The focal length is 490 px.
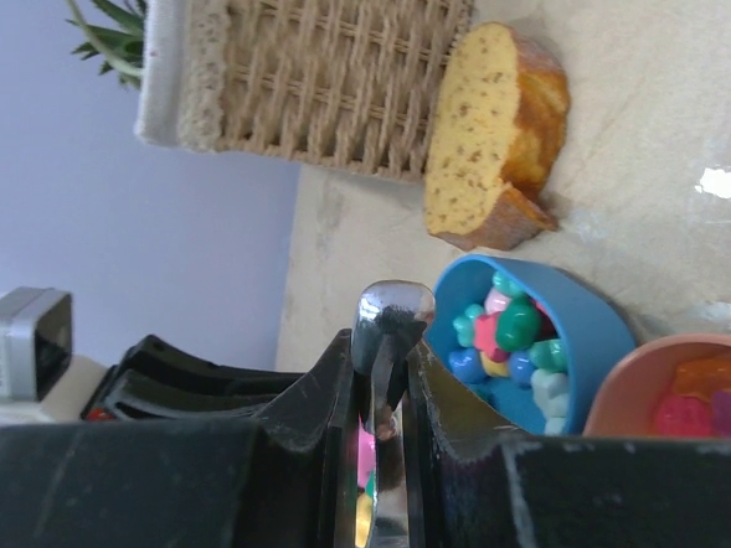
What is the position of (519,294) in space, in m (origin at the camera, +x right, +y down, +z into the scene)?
(0.067, 0.009, 0.211)

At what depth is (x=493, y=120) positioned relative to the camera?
238 mm

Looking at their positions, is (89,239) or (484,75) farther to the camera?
(89,239)

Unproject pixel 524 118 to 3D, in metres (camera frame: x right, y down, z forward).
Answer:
(0.072, -0.071, 0.219)

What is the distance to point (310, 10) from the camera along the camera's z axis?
0.266 meters

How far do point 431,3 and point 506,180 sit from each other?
5.26 inches

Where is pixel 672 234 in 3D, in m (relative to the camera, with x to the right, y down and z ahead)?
(0.113, -0.014, 0.174)

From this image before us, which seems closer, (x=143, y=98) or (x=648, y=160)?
(x=648, y=160)

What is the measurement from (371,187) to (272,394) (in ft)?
0.722

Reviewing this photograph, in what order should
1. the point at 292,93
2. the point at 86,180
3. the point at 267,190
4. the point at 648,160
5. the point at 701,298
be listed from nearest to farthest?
the point at 701,298 < the point at 648,160 < the point at 292,93 < the point at 86,180 < the point at 267,190

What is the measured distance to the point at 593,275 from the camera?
20.5 cm

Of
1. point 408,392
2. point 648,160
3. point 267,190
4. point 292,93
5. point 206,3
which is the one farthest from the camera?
point 267,190

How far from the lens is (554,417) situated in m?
0.196

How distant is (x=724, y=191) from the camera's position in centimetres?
15.8

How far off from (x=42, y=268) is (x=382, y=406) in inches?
24.85

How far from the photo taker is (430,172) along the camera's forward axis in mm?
288

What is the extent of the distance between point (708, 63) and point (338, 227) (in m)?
0.370

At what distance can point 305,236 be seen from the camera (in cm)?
61.0

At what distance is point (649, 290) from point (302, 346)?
1.516 ft

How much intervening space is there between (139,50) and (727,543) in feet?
1.662

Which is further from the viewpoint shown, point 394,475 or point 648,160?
point 648,160

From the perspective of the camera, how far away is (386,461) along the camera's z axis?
12.6 cm

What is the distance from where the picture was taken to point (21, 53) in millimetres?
536
